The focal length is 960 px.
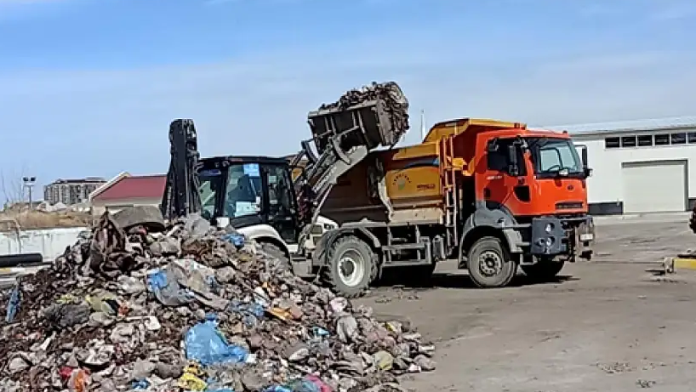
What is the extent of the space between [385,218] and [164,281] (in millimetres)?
8858

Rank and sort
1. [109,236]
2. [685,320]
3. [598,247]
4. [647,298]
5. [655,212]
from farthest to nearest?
[655,212]
[598,247]
[647,298]
[685,320]
[109,236]

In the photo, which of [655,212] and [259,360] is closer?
[259,360]

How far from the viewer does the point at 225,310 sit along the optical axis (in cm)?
1067

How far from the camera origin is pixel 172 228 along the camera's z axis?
12.9m

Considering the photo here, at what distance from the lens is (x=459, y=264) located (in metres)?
19.5

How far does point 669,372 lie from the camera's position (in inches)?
412

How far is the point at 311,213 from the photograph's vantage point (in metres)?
18.8

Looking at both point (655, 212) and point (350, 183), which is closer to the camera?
point (350, 183)

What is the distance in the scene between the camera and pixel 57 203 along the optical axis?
226 feet

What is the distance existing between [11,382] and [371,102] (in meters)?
10.3

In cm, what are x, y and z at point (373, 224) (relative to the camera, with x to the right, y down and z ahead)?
(51, 58, 1920)

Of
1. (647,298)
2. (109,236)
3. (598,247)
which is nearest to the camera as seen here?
(109,236)

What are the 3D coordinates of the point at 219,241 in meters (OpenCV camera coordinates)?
(-1.71, 0.61, 12.73)

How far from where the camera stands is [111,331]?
9921mm

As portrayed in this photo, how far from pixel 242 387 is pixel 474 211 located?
10322mm

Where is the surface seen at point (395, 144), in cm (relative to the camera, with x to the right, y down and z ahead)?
(92, -100, 1902)

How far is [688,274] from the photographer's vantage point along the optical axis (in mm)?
20293

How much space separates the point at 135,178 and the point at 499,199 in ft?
172

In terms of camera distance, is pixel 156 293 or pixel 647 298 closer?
pixel 156 293

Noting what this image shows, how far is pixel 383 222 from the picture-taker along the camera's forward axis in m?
19.2

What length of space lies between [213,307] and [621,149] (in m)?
46.7

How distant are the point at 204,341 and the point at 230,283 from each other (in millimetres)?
1797
